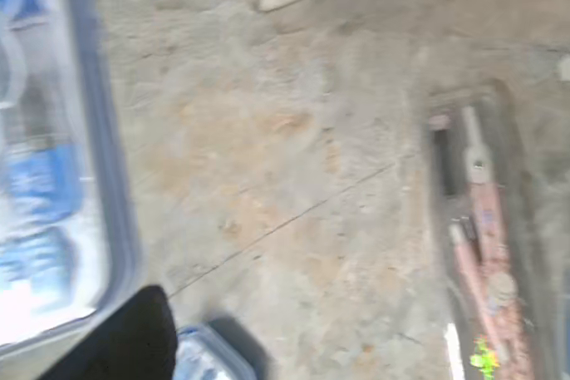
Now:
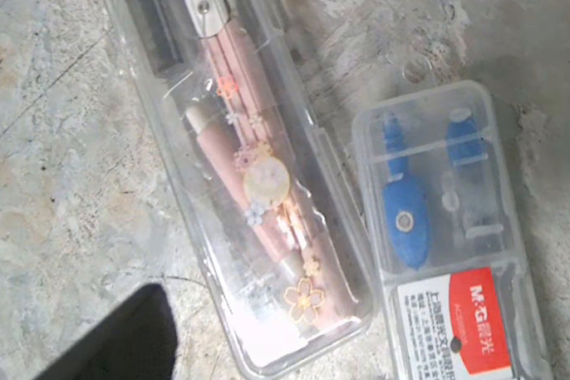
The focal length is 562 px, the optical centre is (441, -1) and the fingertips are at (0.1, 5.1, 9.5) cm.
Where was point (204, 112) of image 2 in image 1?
[464, 230]
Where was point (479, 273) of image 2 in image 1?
out of view
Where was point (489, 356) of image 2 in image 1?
out of view
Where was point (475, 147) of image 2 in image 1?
out of view
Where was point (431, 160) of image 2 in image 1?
out of view
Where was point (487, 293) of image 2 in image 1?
out of view
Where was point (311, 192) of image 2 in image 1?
[525, 304]
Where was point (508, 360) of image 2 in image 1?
out of view
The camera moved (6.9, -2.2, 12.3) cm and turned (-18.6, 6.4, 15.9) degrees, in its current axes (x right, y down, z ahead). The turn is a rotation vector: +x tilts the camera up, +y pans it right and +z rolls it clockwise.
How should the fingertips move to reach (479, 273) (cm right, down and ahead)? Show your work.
In image 1: out of view, so can't triangulate
Estimated depth ~ 15.8 cm
Right of the camera ~ 1.1 cm
Down from the camera ~ 7.2 cm
Offset = (right, down, depth) - fingertips = (1.1, 7.2, 15.8) - (0.1, 5.1, 9.5) = (1.0, 2.1, 6.3) cm
Would closing now pinch that exact spot? no
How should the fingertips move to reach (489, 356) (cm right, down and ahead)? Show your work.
In image 1: out of view, so can't triangulate
Estimated depth ~ 15.3 cm
Right of the camera ~ 1.3 cm
Down from the camera ~ 9.1 cm
Offset = (right, down, depth) - fingertips = (1.3, 9.1, 15.3) - (0.1, 5.1, 9.5) = (1.2, 4.0, 5.8) cm
Would closing now pinch that exact spot? no
